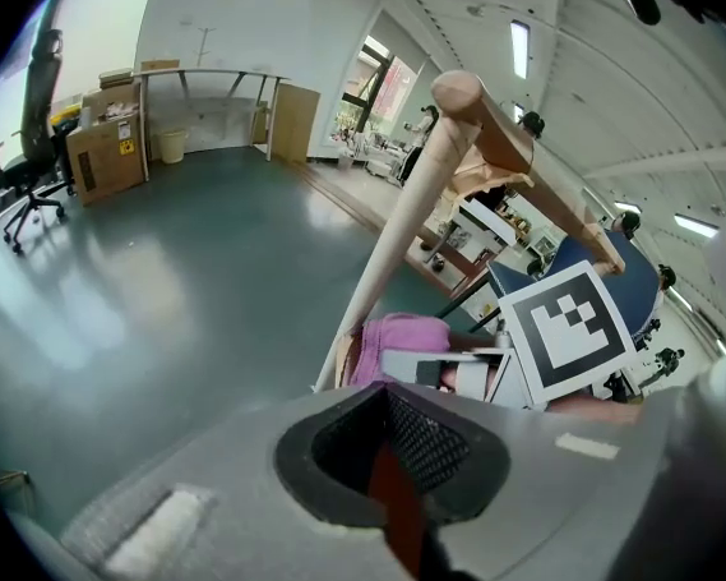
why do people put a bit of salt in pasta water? it seasons the pasta while it cooks so it tastes better.
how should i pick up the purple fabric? pinch a loose fold of it and lift slowly so it doesn't snag on anything nearby.
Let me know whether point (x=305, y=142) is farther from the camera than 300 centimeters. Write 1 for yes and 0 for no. 0
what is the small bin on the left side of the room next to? it's next to a big cardboard box, by the leg of a table.
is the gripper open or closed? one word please closed
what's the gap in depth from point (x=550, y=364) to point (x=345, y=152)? 245.9 centimeters
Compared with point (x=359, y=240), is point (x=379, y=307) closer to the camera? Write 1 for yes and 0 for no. 1
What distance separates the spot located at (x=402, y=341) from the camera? 18.8 centimeters
